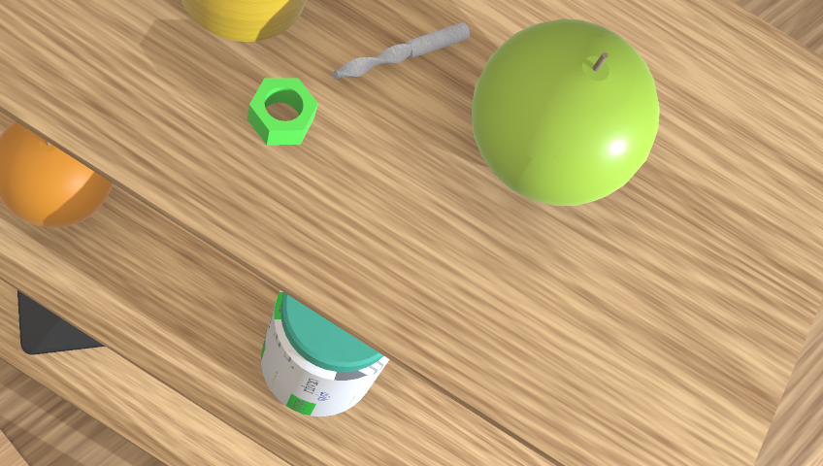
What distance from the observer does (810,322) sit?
48.8cm

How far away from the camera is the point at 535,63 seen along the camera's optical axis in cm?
42.8

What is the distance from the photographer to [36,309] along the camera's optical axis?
95.3 cm

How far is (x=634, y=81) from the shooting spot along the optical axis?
1.413 ft

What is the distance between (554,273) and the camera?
47.0 cm

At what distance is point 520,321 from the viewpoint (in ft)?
1.499

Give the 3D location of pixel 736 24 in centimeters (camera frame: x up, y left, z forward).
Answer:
(10.7, -16.7, 54.7)

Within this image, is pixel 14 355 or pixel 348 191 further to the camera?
pixel 14 355

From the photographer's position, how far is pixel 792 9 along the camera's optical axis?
1303 mm

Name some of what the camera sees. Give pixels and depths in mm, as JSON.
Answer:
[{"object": "nut", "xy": [286, 95], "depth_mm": 467}]

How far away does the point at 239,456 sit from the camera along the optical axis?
94.9 centimetres

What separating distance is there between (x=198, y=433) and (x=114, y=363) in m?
0.099

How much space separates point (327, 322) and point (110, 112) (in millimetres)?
198

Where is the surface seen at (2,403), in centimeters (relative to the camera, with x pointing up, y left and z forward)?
(-14.9, 35.7, 92.9)

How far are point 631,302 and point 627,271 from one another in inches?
0.58

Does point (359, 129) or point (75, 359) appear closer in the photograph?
point (359, 129)

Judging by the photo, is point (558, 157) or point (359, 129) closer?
point (558, 157)
